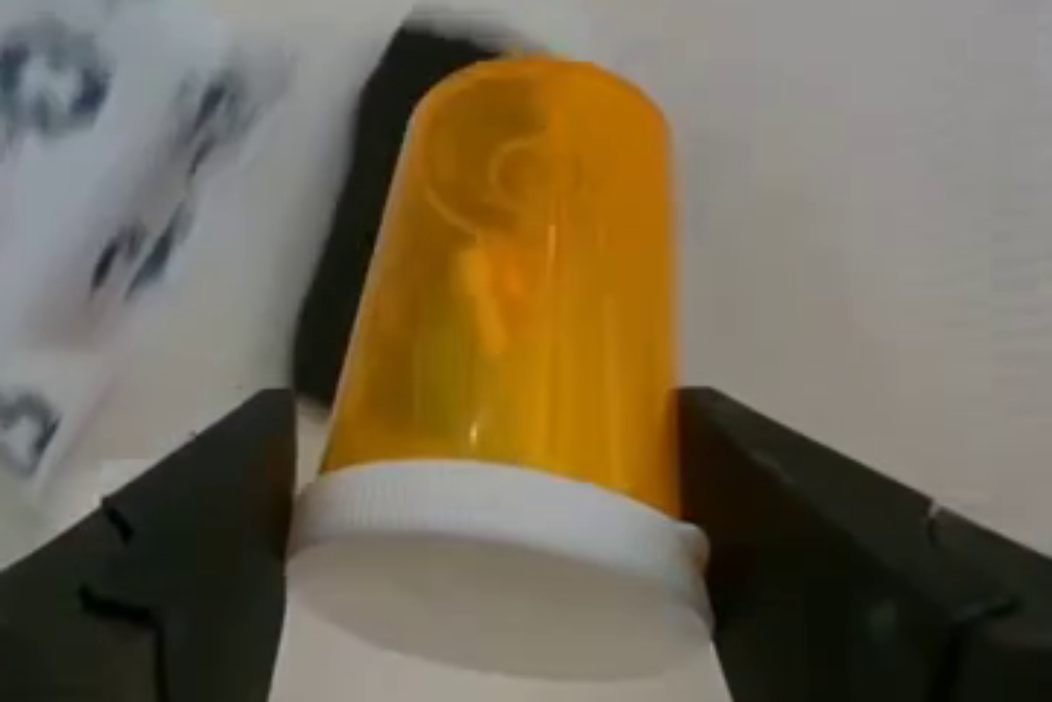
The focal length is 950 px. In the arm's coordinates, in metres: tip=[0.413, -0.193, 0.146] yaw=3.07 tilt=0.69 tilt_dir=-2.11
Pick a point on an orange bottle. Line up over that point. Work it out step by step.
Orange bottle: pixel (507, 296)
Where the gripper would land: (479, 424)
Gap right in the picture ≈ -0.006 m, ignoring height (the point only appears right of the landing spot because of the viewpoint)
Gap up in the picture ≈ 0.011 m
Picture right, in the arm's axes = (cos(yaw), sin(yaw)) = (cos(3.07), sin(3.07)) = (-0.997, 0.072)
Picture up, in the arm's axes = (-sin(yaw), cos(yaw)) = (-0.072, -0.997)
Move = gap right * picture right + gap up * picture up = -0.006 * (-0.997, 0.072) + 0.011 * (-0.072, -0.997) = (0.005, -0.011) m
New position = tip + move = (0.413, -0.193) + (0.005, -0.011) = (0.418, -0.204) m
Distance to move = sqrt(0.005^2 + (-0.011)^2) = 0.012 m
Lined up already (within 0.02 m)? 0.012 < 0.02, so yes
